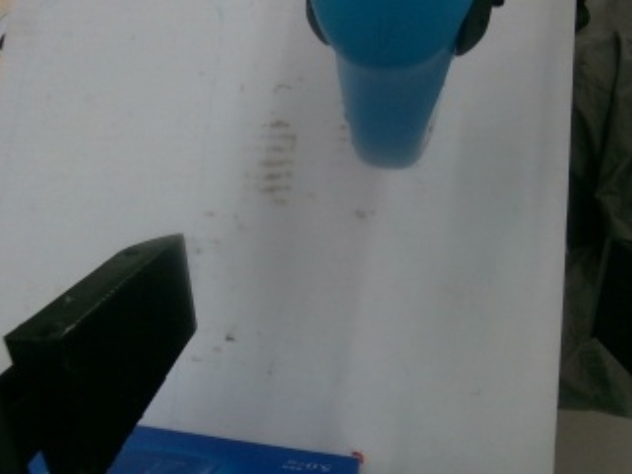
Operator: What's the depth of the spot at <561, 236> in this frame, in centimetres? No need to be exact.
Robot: The depth is 32 cm.
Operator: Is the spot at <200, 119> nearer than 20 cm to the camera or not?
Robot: No
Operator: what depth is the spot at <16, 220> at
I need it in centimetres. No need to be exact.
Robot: Roughly 39 cm from the viewpoint.
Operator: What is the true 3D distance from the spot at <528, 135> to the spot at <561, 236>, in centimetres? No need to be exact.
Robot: Straight line: 9 cm.
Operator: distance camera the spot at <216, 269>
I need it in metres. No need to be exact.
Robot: Looks like 0.36 m.
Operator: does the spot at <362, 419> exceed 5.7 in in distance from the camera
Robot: Yes
